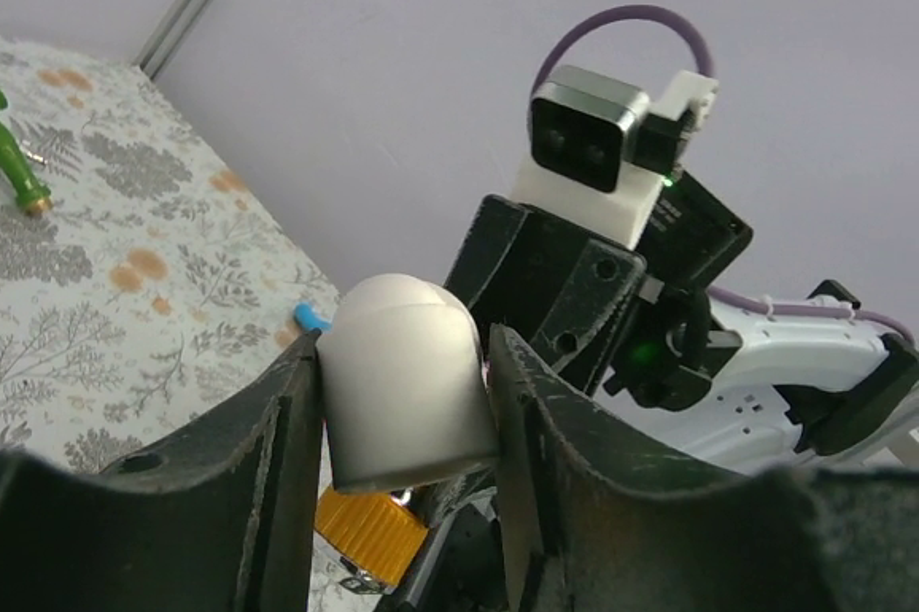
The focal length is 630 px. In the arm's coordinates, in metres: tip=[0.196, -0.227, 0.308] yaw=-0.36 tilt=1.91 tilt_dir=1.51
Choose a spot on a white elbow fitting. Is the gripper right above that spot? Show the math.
White elbow fitting: at (407, 414)
Spot straight below the gripper: below the image
Error right in the image ≈ -0.005 m
Error up in the image ≈ -0.035 m (measured in the arm's xy plane; from this camera angle, the point appears above the landing spot)
Image right, in the arm's axes = (cos(yaw), sin(yaw)) = (cos(-0.36), sin(-0.36)) = (0.936, -0.352)
Image up, in the arm's axes = (-sin(yaw), cos(yaw)) = (0.352, 0.936)
Move = error right × image right + error up × image up = -0.005 × (0.936, -0.352) + (-0.035) × (0.352, 0.936) = (-0.017, -0.031) m
Target = tip + move = (0.196, -0.227) + (-0.017, -0.031) = (0.179, -0.258) m
Distance to move = √((-0.017)² + (-0.031)²) = 0.035 m
Lined up (within 0.02 m)? 0.035 ≥ 0.02, so no
